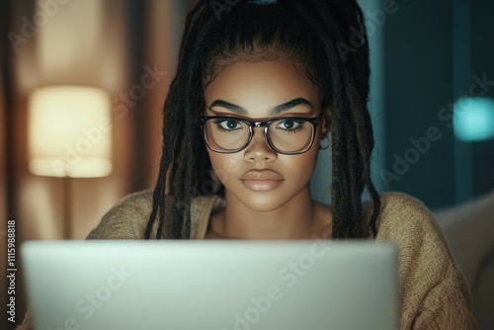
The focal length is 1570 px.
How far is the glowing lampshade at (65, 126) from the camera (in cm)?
259.1
